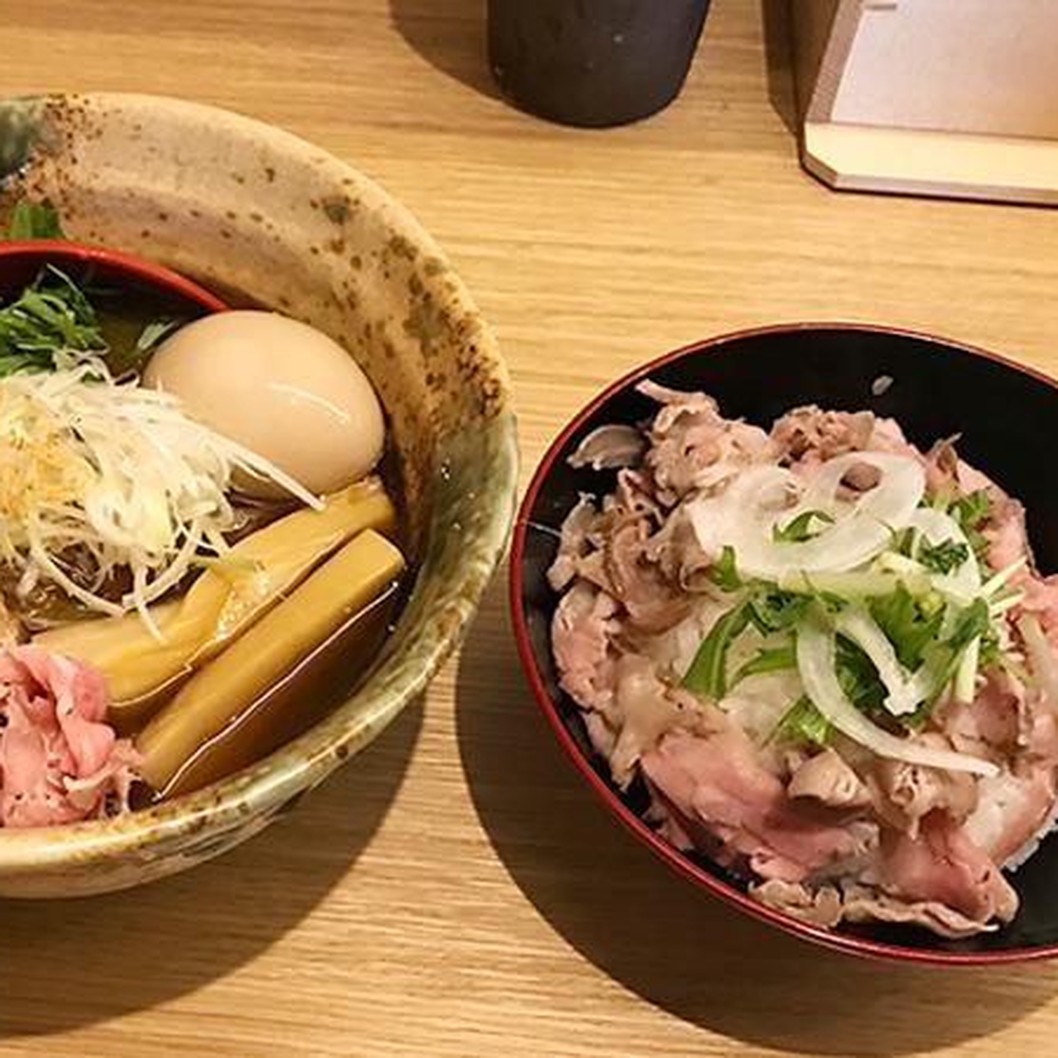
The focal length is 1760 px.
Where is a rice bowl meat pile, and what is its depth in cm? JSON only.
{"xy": [831, 661], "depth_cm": 32.6}
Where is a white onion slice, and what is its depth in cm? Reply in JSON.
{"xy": [826, 548], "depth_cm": 33.3}
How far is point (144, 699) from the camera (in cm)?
33.9
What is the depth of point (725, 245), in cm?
45.8
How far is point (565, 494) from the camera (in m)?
0.366
